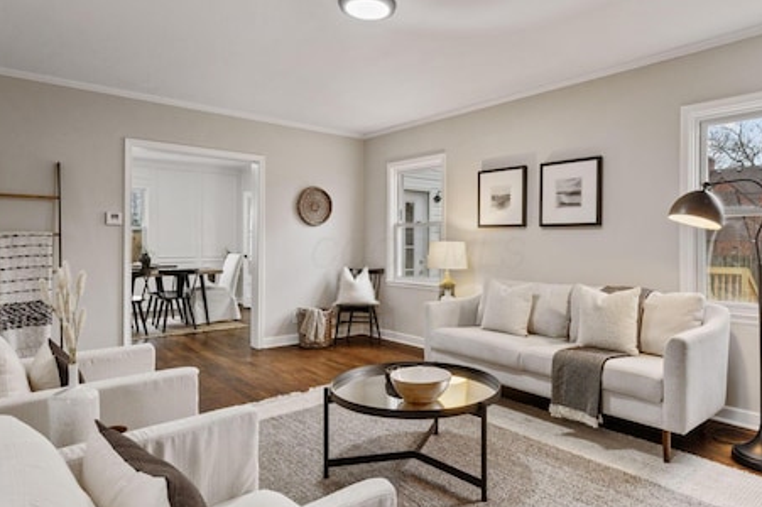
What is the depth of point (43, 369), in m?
2.332
